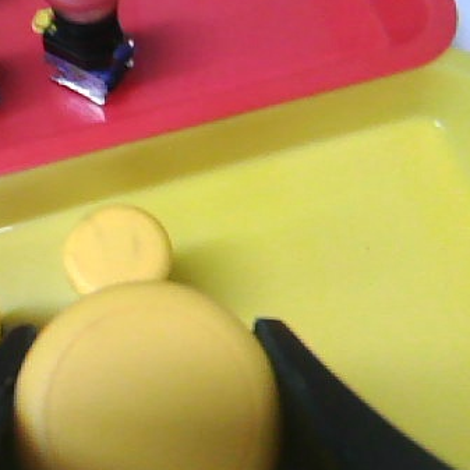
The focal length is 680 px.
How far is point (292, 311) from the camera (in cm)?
29.9
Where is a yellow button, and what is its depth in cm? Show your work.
Position in the image: (148, 413)
Endpoints: (16, 410), (278, 410)
Apparent size = 278 - 16 = 262 px
Real size: about 3.4 cm
Distance = focal length * real size / apparent size = 680 * 3.4 / 262 = 8.8 cm
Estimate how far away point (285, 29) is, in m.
0.36
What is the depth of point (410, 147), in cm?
33.2
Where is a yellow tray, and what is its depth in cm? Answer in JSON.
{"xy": [399, 215], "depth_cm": 31.7}
